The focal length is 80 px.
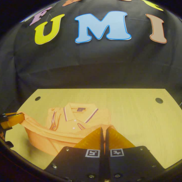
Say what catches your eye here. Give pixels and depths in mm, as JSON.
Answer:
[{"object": "collar", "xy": [79, 112], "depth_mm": 380}]

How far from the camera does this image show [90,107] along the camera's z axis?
1.332 ft

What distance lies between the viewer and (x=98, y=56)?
0.45m

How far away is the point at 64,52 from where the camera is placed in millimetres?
467

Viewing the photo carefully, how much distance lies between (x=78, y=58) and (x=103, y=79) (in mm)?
232

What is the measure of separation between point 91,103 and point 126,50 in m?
0.42

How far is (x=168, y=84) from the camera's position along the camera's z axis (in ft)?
1.40

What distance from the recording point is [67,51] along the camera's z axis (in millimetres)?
462

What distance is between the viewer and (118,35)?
36.1 cm

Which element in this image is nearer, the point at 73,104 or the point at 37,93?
the point at 73,104

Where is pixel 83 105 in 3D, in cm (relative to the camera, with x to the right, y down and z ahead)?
(-4.4, 8.7, 42.4)

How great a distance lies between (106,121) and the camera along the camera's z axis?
0.31 m

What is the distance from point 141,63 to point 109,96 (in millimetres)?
326

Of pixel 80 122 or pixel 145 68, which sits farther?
pixel 145 68

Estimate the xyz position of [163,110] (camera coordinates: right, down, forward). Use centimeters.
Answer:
(37.3, 11.7, 28.3)

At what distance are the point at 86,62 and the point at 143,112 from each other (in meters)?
0.46

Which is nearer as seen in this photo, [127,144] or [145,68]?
[127,144]

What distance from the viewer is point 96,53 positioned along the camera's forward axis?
447 millimetres
